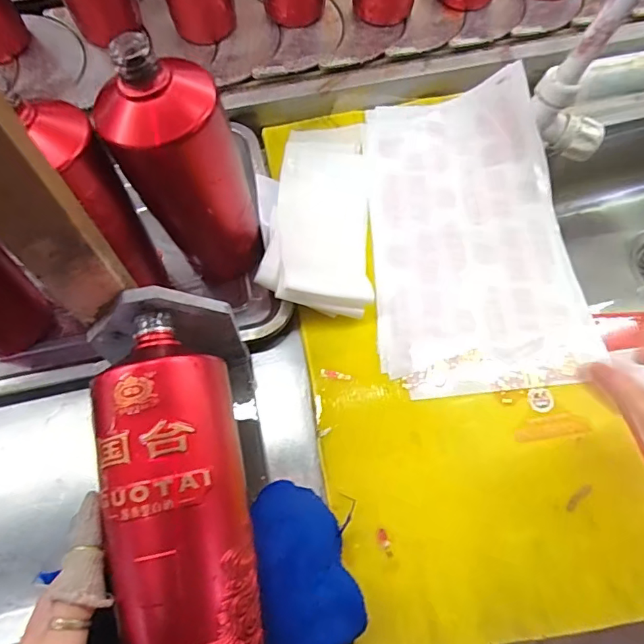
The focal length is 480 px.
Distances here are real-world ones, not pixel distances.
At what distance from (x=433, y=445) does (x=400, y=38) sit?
0.471 meters

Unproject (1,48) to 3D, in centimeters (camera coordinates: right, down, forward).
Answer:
(-38.1, -32.4, 57.0)

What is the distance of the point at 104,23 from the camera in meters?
0.539

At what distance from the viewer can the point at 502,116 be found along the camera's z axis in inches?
19.70

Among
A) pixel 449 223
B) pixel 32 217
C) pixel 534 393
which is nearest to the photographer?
pixel 32 217

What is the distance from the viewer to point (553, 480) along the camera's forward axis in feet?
1.209

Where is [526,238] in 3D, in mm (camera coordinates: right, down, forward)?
(196, -80, 462)

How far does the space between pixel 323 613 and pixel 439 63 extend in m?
0.544

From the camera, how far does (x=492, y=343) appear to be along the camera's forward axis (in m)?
0.421

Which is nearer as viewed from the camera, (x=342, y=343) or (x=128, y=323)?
(x=128, y=323)

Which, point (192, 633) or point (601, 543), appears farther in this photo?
point (601, 543)

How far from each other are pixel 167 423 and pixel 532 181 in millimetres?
421

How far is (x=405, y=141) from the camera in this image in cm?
52.9

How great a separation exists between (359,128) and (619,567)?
1.536 feet

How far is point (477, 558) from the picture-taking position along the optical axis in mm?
349

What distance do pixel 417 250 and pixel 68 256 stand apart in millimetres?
306

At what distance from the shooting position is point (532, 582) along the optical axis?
33.8 centimetres

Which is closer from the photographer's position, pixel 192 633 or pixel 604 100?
pixel 192 633

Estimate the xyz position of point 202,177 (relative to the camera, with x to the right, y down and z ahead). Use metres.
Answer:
(-0.084, -0.102, 0.338)

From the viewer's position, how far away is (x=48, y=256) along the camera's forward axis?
264 mm

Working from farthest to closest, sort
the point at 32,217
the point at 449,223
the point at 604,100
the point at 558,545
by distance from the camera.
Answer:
the point at 604,100 > the point at 449,223 > the point at 558,545 > the point at 32,217

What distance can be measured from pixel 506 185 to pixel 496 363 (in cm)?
19.5

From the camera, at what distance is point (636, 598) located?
33.0 cm
